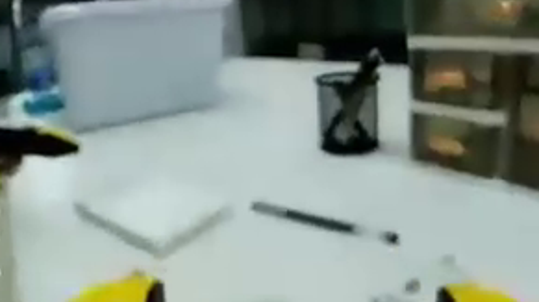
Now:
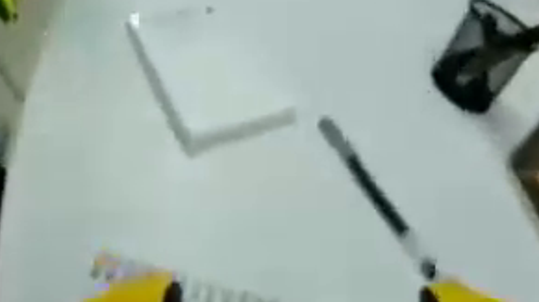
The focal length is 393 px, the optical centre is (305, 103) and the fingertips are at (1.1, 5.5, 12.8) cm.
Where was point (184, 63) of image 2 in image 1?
[130, 207]
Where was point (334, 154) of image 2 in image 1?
[273, 217]
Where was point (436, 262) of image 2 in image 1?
[395, 231]
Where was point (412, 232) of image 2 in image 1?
[358, 225]
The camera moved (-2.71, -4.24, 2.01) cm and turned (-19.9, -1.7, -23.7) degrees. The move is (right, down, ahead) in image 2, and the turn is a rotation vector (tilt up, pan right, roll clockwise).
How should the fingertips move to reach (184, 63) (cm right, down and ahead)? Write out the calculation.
Same point in image 1: (130, 207)
Lens distortion: too large to triangulate
Estimated depth ~ 32.4 cm
Right of the camera ~ -10.3 cm
Down from the camera ~ -3.4 cm
Offset = (right, down, depth) - fingertips = (-10.3, -3.4, 32.4) - (1.1, 5.5, 12.8) = (-11.4, -8.9, 19.6) cm
Between the fingers? no
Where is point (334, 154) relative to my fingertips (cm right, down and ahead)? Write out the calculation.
Same point in image 1: (273, 217)
Lens distortion: too large to triangulate
Estimated depth ~ 30.8 cm
Right of the camera = (x - centre x) * depth / focal length = (334 - 305) * 30.8 / 393 = 2.3 cm
Down from the camera = (y - centre y) * depth / focal length = (154 - 103) * 30.8 / 393 = 4.0 cm
Offset = (right, down, depth) - fingertips = (2.3, 4.0, 30.8) - (1.1, 5.5, 12.8) = (1.2, -1.5, 18.0) cm
Between the fingers? no
